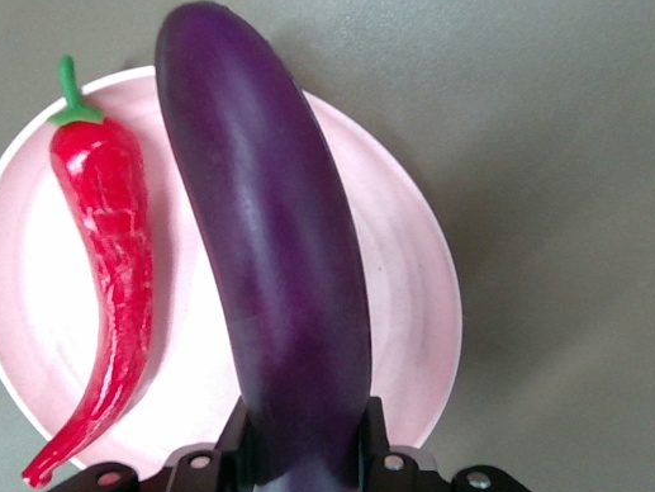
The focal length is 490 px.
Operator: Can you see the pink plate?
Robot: yes
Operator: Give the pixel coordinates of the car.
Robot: no car visible
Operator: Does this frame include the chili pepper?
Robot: yes
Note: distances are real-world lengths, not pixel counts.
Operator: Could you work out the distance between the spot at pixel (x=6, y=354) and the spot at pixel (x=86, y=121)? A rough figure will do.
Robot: 12cm
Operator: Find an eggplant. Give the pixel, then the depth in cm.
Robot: (x=266, y=269), 12cm
